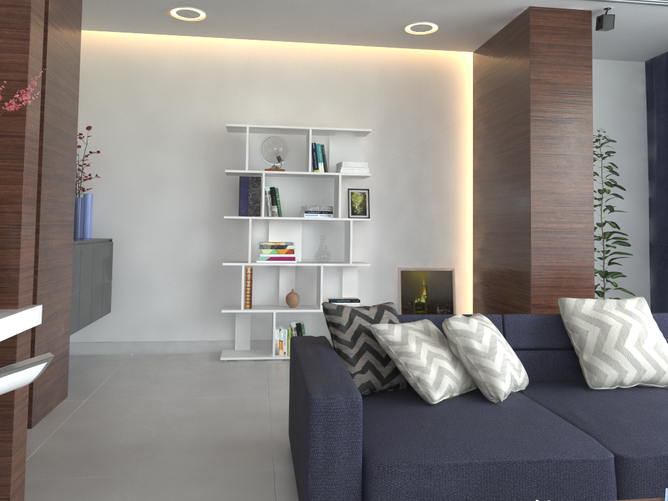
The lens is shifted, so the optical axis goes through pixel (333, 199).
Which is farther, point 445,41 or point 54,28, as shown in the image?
point 445,41

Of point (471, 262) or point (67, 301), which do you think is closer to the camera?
point (67, 301)

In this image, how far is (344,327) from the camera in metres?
2.47

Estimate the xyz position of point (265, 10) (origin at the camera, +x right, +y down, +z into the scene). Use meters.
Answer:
(-0.48, -1.33, 4.08)

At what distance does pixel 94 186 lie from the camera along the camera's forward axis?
4610 millimetres

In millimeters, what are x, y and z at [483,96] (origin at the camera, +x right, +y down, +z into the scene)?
(1223, -840, 4706)

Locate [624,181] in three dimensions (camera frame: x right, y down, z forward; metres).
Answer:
(2.57, -0.16, 5.09)

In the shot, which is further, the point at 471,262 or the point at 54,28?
the point at 471,262

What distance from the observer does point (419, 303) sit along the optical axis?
4879mm

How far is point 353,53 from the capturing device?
16.2 feet

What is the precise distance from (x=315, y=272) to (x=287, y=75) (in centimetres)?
167

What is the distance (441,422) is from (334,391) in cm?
49

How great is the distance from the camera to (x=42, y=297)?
2980 millimetres

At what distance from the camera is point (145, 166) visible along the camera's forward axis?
4671 millimetres

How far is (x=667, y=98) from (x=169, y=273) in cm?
442

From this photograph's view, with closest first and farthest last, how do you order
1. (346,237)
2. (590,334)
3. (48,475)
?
(48,475) → (590,334) → (346,237)

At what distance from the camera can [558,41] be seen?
3947 mm

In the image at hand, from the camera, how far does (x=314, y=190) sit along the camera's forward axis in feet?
15.9

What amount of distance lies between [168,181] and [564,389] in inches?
131

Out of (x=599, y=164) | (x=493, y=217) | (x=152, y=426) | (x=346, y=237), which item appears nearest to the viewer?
(x=152, y=426)

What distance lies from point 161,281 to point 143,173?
887 mm

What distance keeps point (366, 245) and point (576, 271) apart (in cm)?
169

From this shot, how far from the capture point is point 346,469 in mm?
1789
